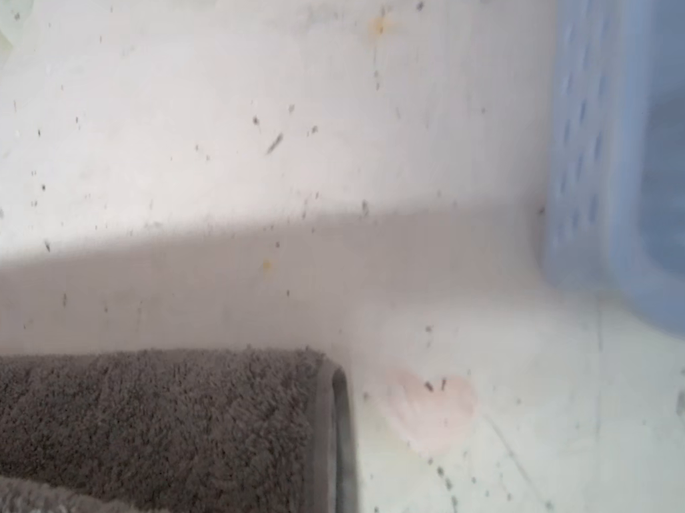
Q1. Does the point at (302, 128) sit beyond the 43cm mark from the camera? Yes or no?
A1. No.

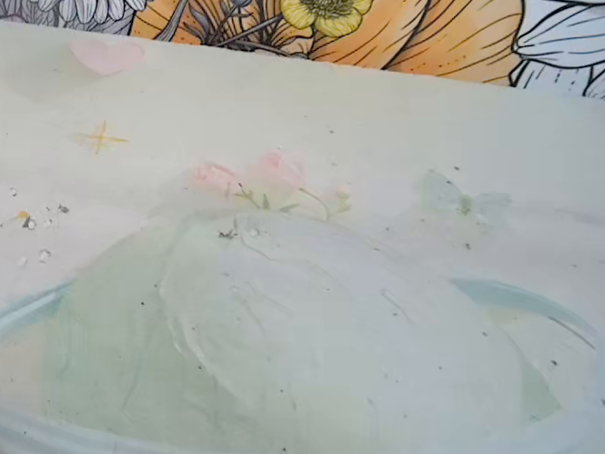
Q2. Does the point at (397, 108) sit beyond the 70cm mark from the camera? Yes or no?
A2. No.

